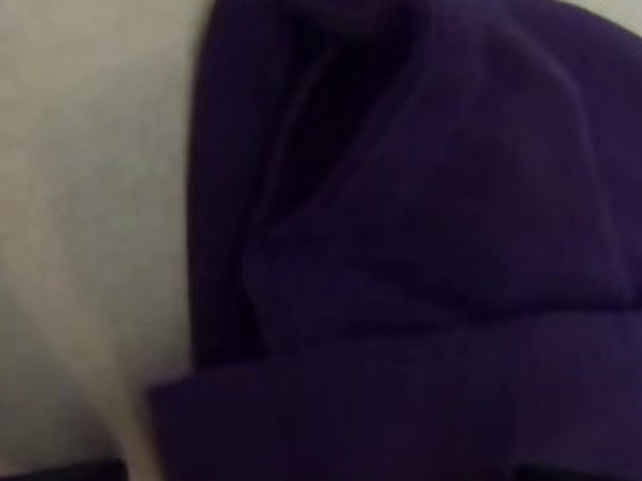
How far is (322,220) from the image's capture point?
10.7 centimetres

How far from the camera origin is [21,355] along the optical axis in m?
0.104

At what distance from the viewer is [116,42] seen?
0.113 m

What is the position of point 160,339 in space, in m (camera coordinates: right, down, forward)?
(-0.030, 0.018, 0.117)

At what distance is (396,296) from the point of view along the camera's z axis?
11.5 cm

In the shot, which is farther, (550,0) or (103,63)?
(550,0)

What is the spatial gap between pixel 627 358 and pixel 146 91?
120 mm

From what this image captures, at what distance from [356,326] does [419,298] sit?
0.013 metres

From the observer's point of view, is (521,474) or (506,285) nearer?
(521,474)

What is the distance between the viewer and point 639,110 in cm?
17.0

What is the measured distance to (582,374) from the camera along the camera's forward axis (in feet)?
0.424

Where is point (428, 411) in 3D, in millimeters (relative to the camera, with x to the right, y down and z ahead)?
(18, 29, 106)

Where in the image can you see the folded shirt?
(589, 209)

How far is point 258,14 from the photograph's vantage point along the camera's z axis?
0.398 ft

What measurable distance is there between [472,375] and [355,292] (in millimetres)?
26

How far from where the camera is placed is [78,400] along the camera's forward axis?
0.109m

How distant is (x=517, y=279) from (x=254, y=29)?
0.230 feet

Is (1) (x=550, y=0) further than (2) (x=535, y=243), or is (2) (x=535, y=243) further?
(1) (x=550, y=0)
